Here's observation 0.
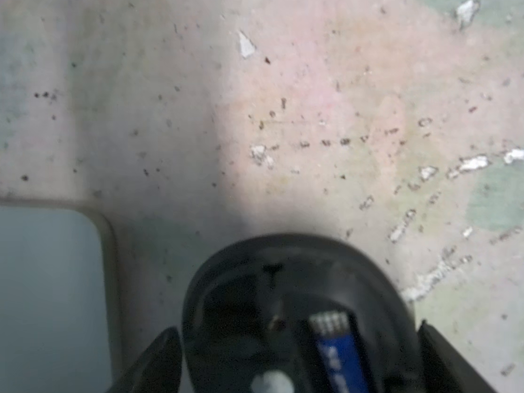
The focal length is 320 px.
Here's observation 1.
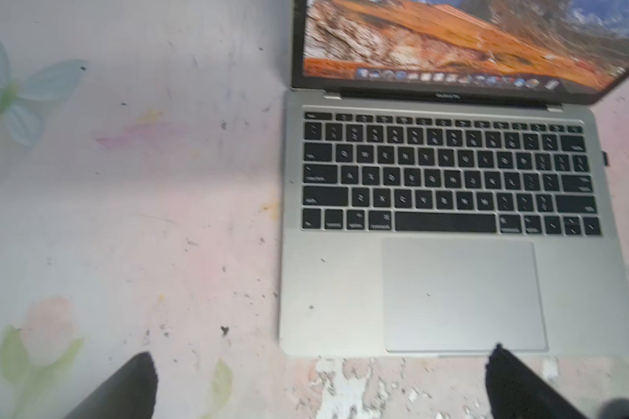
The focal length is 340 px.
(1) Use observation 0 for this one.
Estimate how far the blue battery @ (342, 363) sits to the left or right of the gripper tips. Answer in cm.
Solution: Right: 1.1cm
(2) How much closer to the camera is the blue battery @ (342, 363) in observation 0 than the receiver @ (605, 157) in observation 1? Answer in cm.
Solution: 25.7cm
